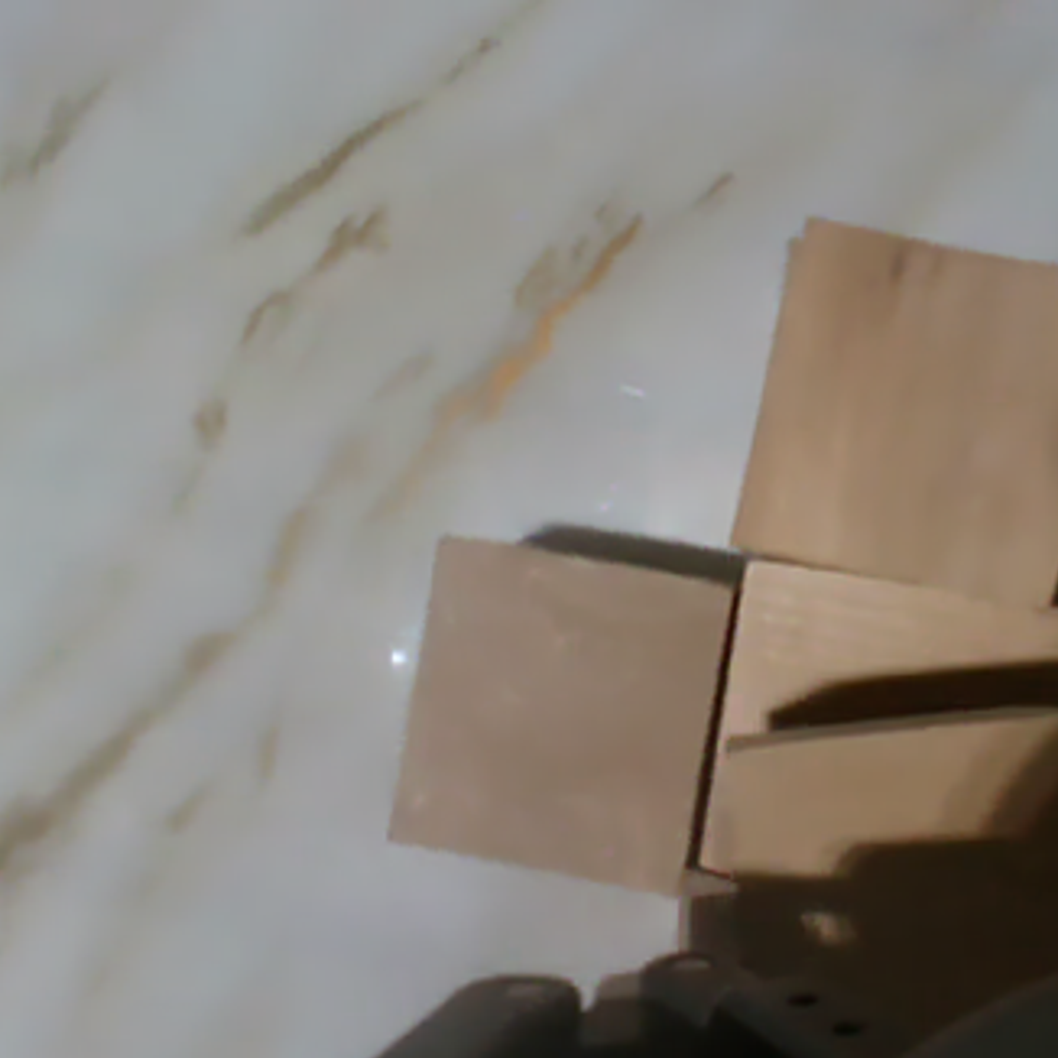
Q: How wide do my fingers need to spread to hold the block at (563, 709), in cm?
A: approximately 5.5 cm
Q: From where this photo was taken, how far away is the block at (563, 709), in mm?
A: approximately 274 mm
